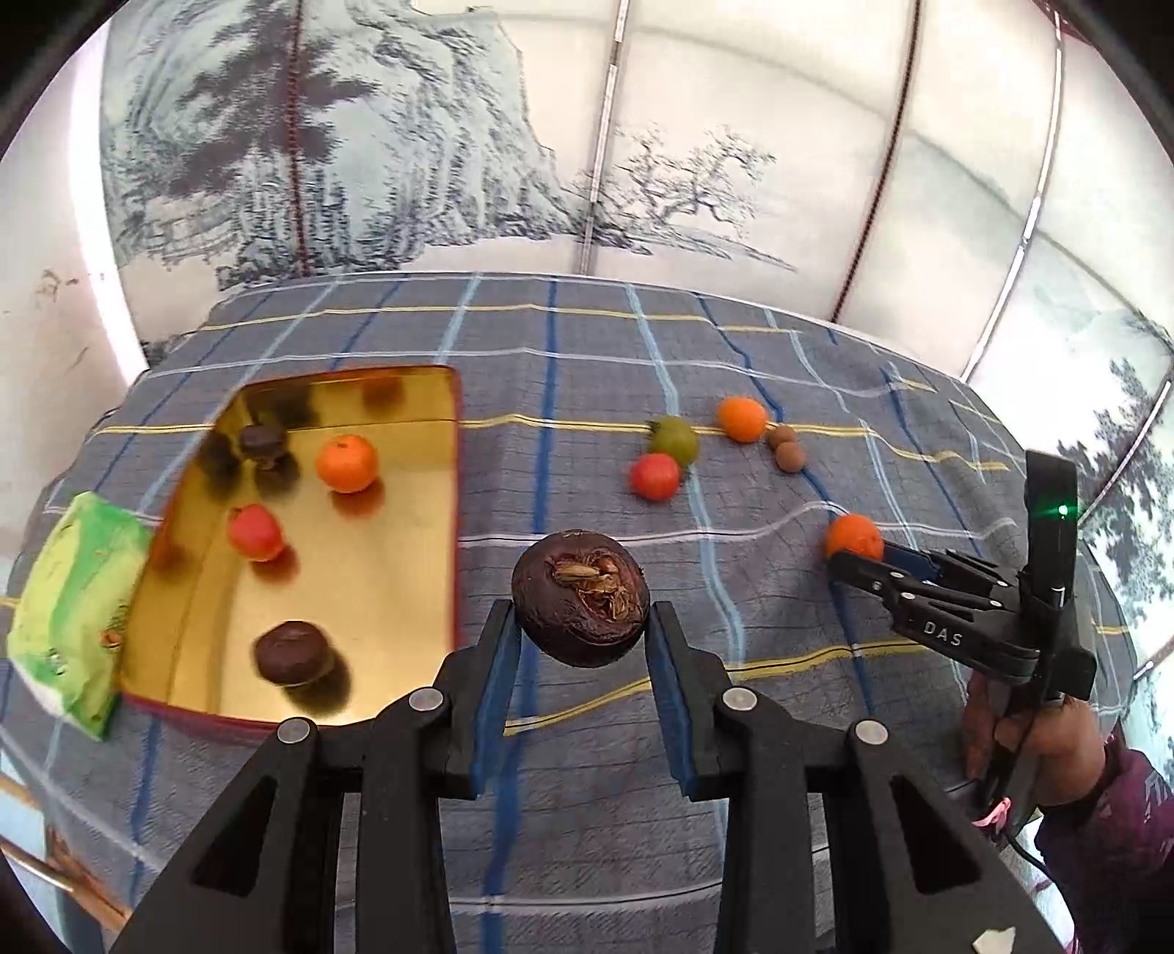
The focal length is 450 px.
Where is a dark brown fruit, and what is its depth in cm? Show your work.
Pixel: (579, 599)
Edges: (531, 639), (631, 557)
Span in the image = √((631 - 531)² + (639 - 557)²) = 129 px
True span ≈ 3.3 cm
Depth = focal length × true span / span in the image = 450 × 3.3 / 129 = 11.5 cm
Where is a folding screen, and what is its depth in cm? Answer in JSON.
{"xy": [661, 169], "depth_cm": 57.2}
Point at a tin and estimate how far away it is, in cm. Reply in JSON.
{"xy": [395, 558], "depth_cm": 24.0}
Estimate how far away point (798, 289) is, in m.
0.709
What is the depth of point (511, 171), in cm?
56.0
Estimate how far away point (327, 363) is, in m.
0.369
